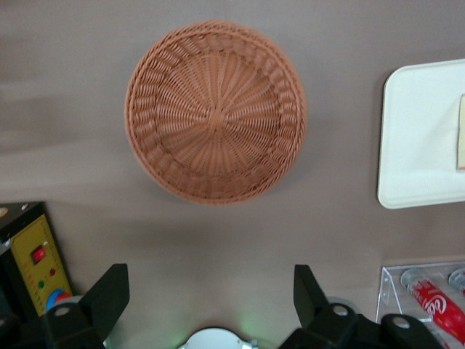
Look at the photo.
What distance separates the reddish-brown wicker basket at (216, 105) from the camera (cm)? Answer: 48.4 cm.
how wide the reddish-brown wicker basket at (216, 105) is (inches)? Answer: 11.2 in.
